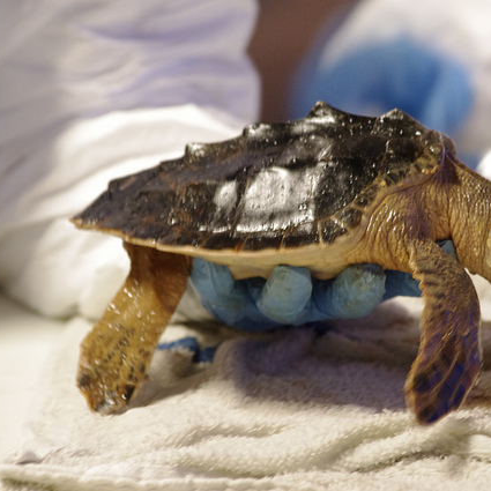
Range to the sea turtle located at (326, 232)? In millimetres, please.
Approximately 389 mm.

The sea turtle located at (326, 232) is how far from the blue latex glove located at (296, 294)? In millimetres, please.
About 38 mm, straight-line.

